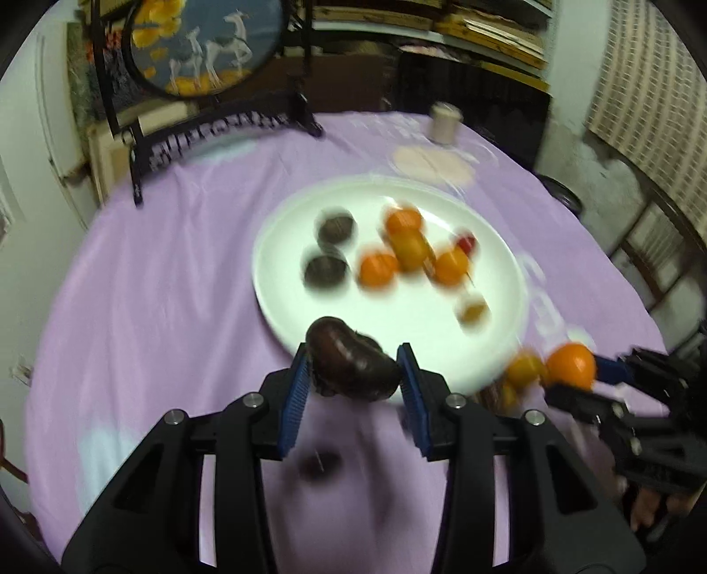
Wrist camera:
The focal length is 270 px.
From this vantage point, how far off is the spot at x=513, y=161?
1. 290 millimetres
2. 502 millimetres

2

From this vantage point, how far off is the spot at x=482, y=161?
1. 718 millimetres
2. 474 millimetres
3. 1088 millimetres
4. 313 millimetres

2

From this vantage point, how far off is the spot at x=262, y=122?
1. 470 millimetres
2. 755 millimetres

1

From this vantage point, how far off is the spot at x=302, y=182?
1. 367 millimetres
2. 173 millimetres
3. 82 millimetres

1

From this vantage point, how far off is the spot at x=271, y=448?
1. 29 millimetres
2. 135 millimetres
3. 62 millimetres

3

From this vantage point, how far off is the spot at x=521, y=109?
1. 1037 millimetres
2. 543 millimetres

1

